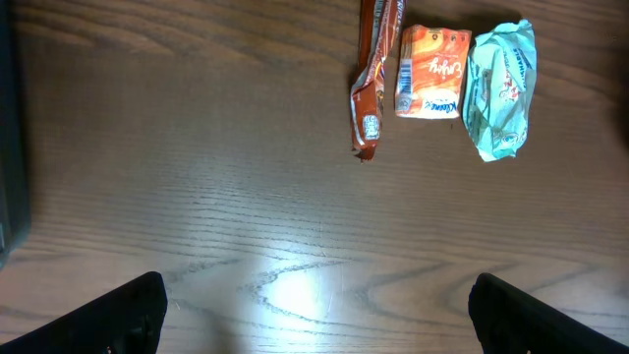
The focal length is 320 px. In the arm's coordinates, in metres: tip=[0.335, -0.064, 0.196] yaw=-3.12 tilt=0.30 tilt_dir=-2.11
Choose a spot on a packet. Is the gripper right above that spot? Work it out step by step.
Packet: at (433, 52)
Spot straight below the gripper: (280, 169)
Gap right in the image ≈ 0.124 m
Gap up in the image ≈ 0.100 m
Image right, in the arm's axes = (cos(yaw), sin(yaw)) = (cos(-3.12), sin(-3.12)) = (-1.000, -0.022)
Image up, in the arm's axes = (-sin(yaw), cos(yaw)) = (0.022, -1.000)
Move = gap right × image right + gap up × image up = 0.124 × (-1.000, -0.022) + 0.100 × (0.022, -1.000) = (-0.122, -0.103) m
Target = tip + move = (0.335, -0.064) + (-0.122, -0.103) = (0.213, -0.167) m
Distance to move = √((-0.122)² + (-0.103)²) = 0.160 m
Lined up (within 0.02 m)? 0.160 ≥ 0.02, so no
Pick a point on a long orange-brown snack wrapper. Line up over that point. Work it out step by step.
Long orange-brown snack wrapper: at (387, 25)
Spot straight below the gripper: (280, 169)
Gap right in the image ≈ 0.082 m
Gap up in the image ≈ 0.117 m
Image right, in the arm's axes = (cos(yaw), sin(yaw)) = (cos(-3.12), sin(-3.12)) = (-1.000, -0.022)
Image up, in the arm's axes = (-sin(yaw), cos(yaw)) = (0.022, -1.000)
Move = gap right × image right + gap up × image up = 0.082 × (-1.000, -0.022) + 0.117 × (0.022, -1.000) = (-0.079, -0.119) m
Target = tip + move = (0.335, -0.064) + (-0.079, -0.119) = (0.256, -0.183) m
Distance to move = √((-0.079)² + (-0.119)²) = 0.143 m
Already lined up (within 0.02 m)? 0.143 ≥ 0.02, so no
